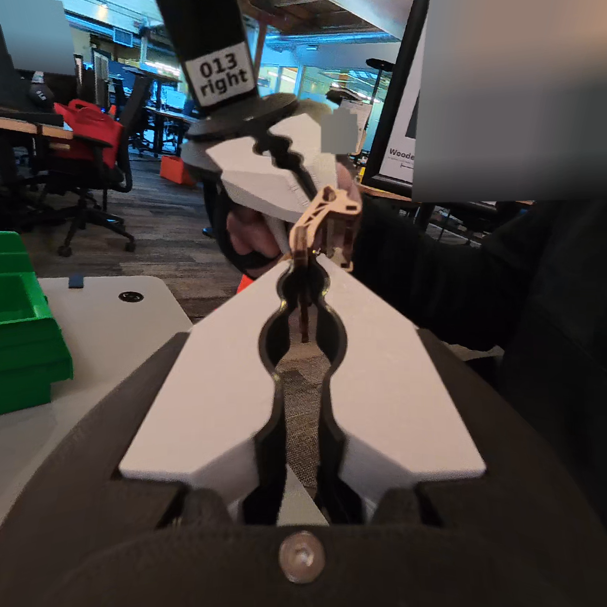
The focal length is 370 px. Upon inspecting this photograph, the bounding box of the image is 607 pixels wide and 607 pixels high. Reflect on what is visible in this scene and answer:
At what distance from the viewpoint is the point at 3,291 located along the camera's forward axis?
0.45 meters

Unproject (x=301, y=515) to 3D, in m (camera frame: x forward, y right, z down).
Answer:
(0.317, -0.002, 0.178)

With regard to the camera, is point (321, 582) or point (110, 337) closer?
point (321, 582)

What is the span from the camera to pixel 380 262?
0.35 meters

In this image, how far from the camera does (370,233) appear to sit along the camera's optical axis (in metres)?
0.34

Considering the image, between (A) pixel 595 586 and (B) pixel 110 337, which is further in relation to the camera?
(B) pixel 110 337

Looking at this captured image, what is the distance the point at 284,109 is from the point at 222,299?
2.01 meters

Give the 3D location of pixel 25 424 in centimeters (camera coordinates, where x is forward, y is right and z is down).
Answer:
(33.3, -24.6, 10.7)

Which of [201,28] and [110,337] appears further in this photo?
[110,337]

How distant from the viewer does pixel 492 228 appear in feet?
8.39

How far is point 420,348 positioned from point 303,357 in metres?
1.74

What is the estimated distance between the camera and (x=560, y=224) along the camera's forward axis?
1.053ft

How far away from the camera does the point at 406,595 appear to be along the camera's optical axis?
46 millimetres

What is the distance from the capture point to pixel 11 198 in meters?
2.38

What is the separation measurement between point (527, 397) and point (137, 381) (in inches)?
12.02

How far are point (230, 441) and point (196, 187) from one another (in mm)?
5088

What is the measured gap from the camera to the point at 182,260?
254.1 centimetres

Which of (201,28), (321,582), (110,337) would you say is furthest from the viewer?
(110,337)

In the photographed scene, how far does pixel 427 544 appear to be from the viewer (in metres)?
0.05

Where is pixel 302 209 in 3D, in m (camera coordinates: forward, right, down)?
(0.147, 0.000, -0.037)

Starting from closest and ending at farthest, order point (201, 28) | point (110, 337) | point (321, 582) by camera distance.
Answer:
1. point (321, 582)
2. point (201, 28)
3. point (110, 337)

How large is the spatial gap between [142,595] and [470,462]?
0.173ft

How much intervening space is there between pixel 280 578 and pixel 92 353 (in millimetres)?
461
